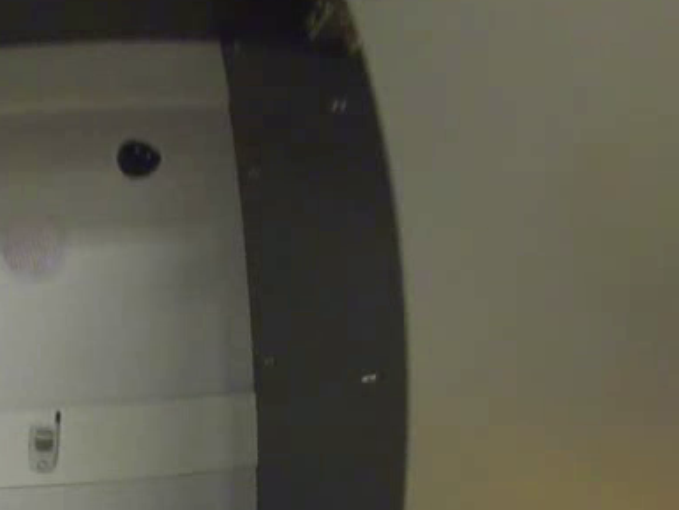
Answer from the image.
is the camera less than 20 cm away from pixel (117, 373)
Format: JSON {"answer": false}
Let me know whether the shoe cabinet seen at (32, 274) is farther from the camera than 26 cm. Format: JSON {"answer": true}
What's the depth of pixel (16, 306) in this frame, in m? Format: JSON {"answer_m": 0.387}
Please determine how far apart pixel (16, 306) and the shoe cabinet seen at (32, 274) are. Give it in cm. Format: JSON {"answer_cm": 3.1}
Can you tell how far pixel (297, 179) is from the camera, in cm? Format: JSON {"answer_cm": 35.4}
